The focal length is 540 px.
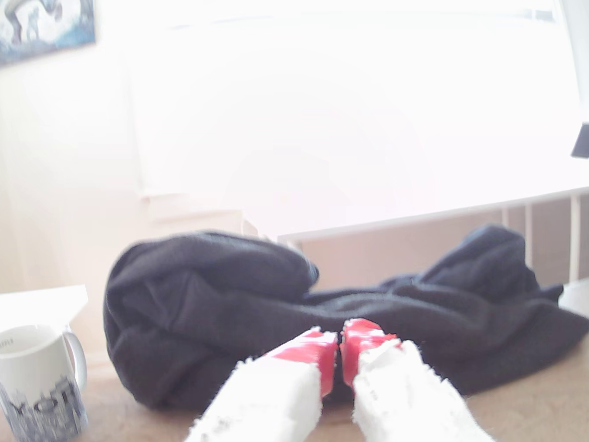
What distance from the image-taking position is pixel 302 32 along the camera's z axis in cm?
161.6

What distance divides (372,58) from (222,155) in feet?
1.90

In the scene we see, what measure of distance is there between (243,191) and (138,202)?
12.98 inches

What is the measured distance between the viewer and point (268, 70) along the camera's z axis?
1.62 m

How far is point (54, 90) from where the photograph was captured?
4.904 feet

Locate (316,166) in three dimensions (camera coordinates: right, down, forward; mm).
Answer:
(69, -171, 1691)

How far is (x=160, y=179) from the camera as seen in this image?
161.6 centimetres

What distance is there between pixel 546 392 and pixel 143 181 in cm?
143.1

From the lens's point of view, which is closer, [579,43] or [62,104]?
[62,104]

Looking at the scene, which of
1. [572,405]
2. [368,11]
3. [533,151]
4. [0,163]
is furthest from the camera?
[533,151]

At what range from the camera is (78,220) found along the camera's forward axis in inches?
62.25

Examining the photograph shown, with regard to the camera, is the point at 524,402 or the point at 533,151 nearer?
the point at 524,402

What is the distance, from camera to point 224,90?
5.263 feet

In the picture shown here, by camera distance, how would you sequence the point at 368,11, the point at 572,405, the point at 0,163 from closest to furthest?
the point at 572,405, the point at 0,163, the point at 368,11

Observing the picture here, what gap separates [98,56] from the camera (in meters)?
1.51

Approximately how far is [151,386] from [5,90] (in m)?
1.46

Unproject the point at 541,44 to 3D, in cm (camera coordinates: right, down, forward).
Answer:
(95.4, -69.1, 177.1)

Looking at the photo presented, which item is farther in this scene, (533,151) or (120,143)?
(533,151)

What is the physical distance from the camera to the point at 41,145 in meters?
1.52

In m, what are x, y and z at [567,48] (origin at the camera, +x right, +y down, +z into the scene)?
(1.096, -0.703, 1.790)

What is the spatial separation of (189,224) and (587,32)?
1.76 m

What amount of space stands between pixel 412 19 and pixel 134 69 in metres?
0.93

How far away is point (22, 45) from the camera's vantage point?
1.44 m
